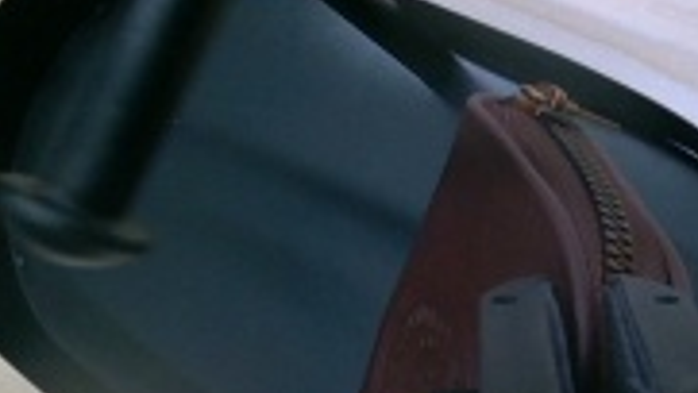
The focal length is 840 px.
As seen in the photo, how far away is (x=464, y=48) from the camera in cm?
24.1

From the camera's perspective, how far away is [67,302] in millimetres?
312

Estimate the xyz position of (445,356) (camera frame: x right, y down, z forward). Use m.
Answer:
(0.020, 0.033, 0.171)

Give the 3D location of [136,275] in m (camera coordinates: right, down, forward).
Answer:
(-0.070, 0.028, 0.300)

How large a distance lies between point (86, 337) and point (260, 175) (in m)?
0.084

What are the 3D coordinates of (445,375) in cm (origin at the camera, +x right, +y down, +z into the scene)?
(2.0, 3.7, 17.0)

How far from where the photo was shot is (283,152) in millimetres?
282

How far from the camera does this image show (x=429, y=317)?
0.177m

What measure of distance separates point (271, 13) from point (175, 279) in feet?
0.311

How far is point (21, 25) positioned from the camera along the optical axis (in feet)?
1.071

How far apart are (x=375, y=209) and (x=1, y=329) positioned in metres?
0.133

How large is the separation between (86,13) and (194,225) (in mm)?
99

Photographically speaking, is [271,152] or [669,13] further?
[271,152]

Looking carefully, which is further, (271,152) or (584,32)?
(271,152)

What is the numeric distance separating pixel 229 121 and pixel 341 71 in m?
0.044

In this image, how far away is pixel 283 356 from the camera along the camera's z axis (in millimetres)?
261

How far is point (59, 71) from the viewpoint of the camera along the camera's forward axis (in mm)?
340

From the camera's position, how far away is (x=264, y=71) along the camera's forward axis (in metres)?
0.295

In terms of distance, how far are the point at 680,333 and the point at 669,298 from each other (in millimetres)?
17

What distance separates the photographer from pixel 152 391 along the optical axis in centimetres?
28.3
